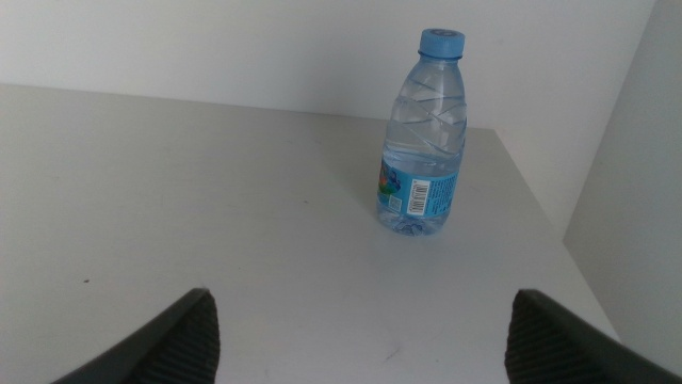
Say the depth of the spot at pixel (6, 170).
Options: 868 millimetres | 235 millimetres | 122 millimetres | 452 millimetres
452 millimetres
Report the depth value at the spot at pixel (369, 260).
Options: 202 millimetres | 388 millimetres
388 millimetres
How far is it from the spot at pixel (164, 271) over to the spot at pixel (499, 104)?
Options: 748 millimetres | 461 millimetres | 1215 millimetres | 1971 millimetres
461 millimetres
